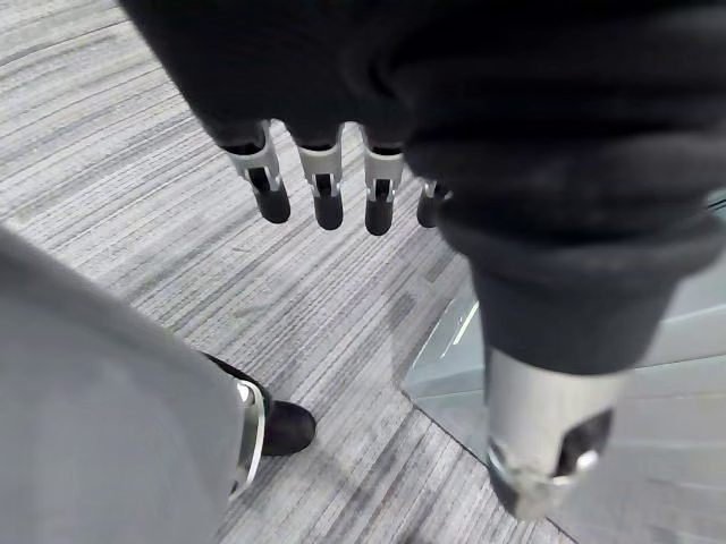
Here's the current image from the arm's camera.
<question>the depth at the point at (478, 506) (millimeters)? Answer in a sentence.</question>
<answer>Relative to the camera, the point at (478, 506) sits at a depth of 517 mm.</answer>
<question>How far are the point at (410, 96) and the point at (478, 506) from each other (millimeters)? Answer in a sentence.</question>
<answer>The segment joining the point at (410, 96) and the point at (478, 506) has a length of 611 mm.</answer>
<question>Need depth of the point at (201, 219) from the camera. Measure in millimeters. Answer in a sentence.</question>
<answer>In this image, the depth of the point at (201, 219) is roughly 550 mm.</answer>
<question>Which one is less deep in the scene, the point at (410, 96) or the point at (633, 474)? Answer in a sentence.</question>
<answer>When the point at (410, 96) and the point at (633, 474) are compared by distance to the camera, the closer is the point at (410, 96).</answer>
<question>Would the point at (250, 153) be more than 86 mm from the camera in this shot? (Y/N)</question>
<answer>Y</answer>
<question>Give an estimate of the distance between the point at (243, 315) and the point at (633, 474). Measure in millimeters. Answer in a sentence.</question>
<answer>The point at (243, 315) and the point at (633, 474) are 479 mm apart.</answer>
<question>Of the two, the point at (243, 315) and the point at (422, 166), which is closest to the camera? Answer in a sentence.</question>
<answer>Between the point at (243, 315) and the point at (422, 166), the one that comes first in depth is the point at (422, 166).</answer>
